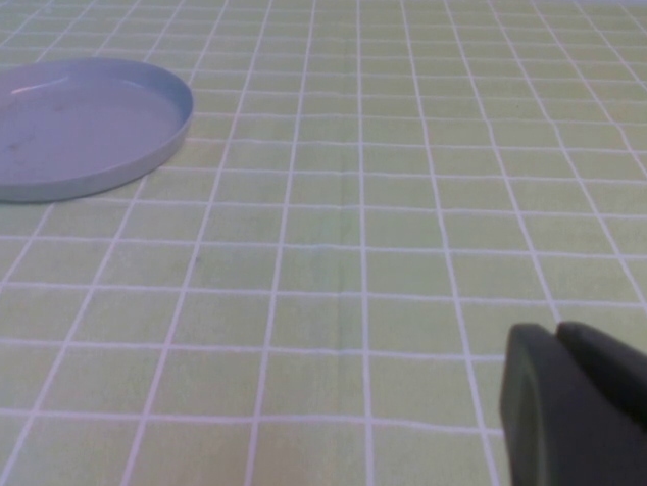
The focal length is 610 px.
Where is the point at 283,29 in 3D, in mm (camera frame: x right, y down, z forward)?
(-41, -218, 630)

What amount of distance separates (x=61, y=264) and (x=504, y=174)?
0.294 meters

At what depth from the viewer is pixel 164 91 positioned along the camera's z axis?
501 millimetres

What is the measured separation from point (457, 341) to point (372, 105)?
10.17 inches

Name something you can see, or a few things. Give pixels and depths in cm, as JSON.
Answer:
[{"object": "grey-blue plate", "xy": [79, 125], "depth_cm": 46.3}]

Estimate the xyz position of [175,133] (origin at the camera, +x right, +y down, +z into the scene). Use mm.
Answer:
(-110, -81, 456)

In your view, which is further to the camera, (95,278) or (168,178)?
(168,178)

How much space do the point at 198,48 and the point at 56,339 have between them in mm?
369

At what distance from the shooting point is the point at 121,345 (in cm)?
29.4

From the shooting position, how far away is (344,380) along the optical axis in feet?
0.934

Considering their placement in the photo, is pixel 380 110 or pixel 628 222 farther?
pixel 380 110

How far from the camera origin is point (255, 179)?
41.3 centimetres

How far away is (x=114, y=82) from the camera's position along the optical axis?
1.694 ft

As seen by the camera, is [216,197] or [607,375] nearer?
[607,375]

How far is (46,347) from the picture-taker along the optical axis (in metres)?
0.290

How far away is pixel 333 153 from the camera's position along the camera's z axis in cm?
44.5

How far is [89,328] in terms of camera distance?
0.989 ft

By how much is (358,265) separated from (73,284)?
0.154 metres
